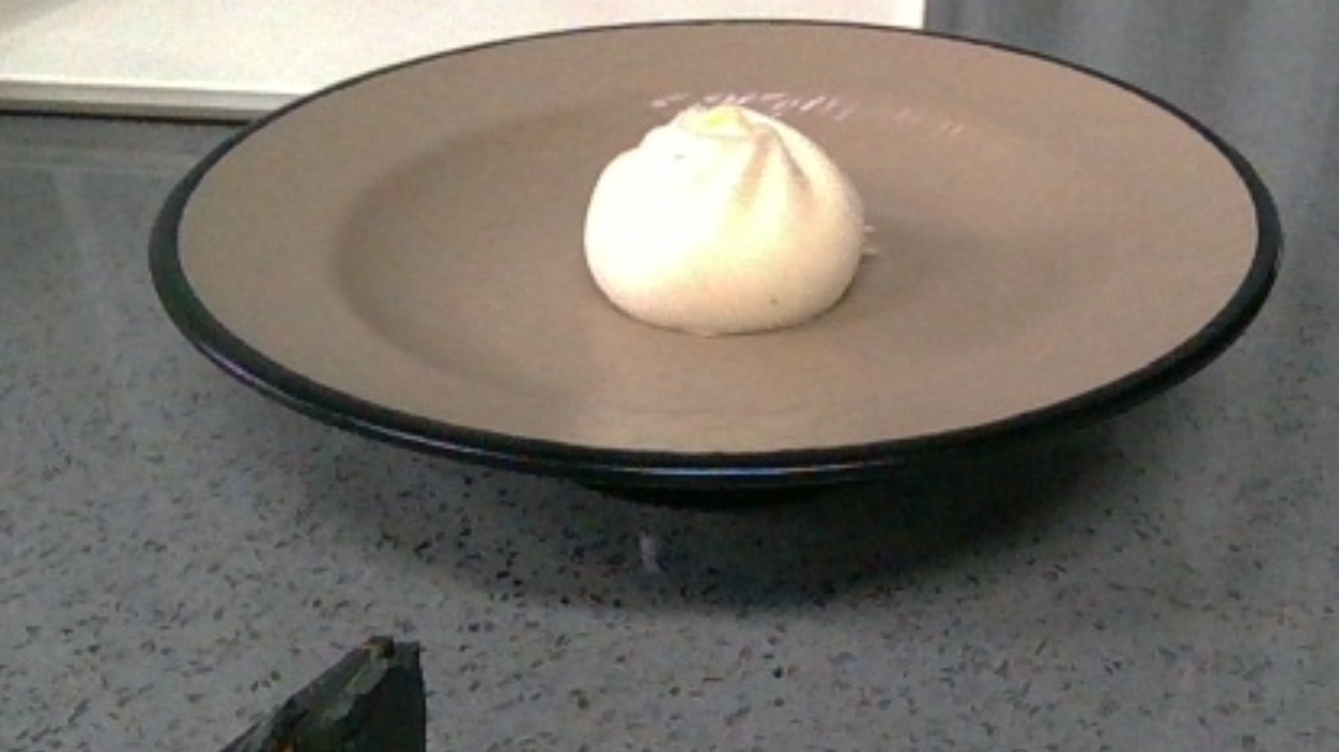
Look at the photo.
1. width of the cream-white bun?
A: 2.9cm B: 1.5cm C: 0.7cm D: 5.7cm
D
